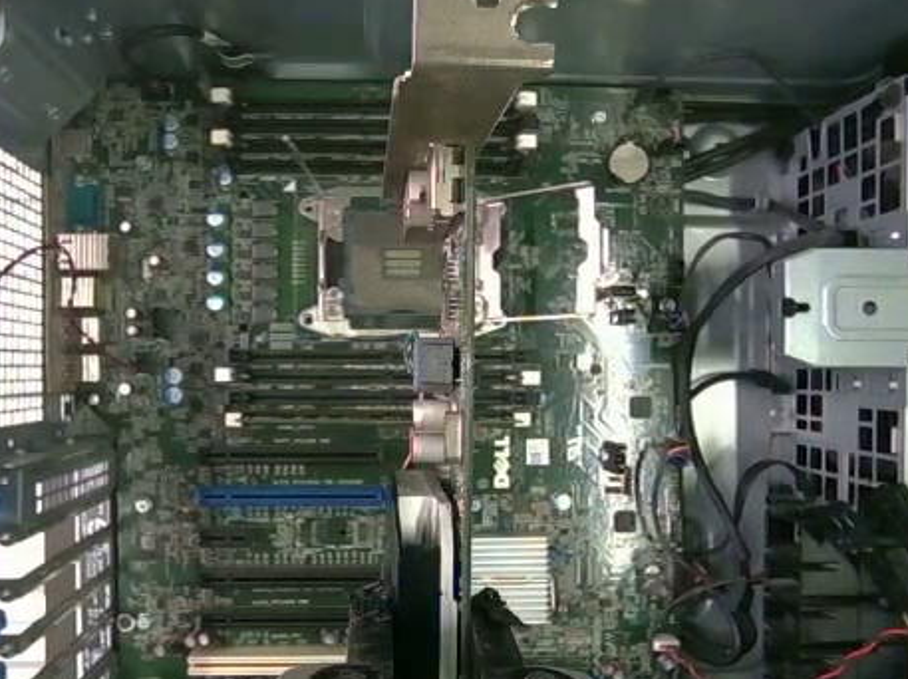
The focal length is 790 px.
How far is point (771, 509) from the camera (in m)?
0.352
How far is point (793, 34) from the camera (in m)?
0.330
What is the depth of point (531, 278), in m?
0.393
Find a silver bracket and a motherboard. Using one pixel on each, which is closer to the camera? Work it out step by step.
Silver bracket: pixel (869, 308), depth ≈ 31.9 cm
Motherboard: pixel (257, 304), depth ≈ 38.8 cm
Compare the depths: 31.9 < 38.8
Answer: silver bracket
